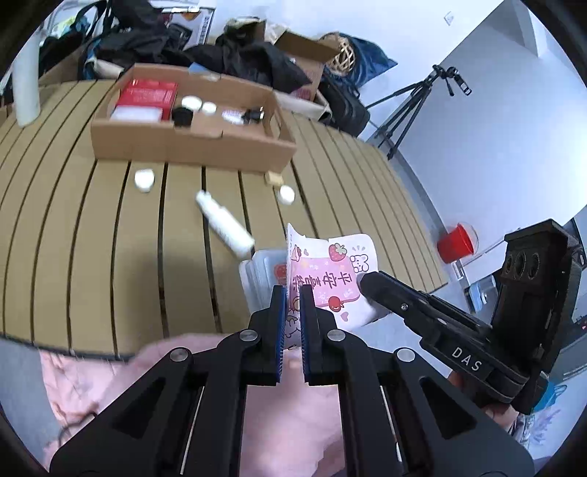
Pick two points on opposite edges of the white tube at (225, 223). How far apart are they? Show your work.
Actual span ≈ 2.9 cm
Endpoints: (215, 233), (233, 216)
Apparent span = √((233 − 215)² + (233 − 216)²) = 25 px
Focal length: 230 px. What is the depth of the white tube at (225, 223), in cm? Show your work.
Depth = focal length × actual span ÷ apparent span = 230 × 2.9 ÷ 25 = 26.7 cm
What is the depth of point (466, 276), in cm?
171.4
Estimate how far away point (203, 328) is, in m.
0.21
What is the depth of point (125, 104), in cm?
23.8
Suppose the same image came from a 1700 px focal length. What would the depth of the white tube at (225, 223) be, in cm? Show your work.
Depth = focal length × actual span ÷ apparent span = 1700 × 2.9 ÷ 25 = 197.2 cm
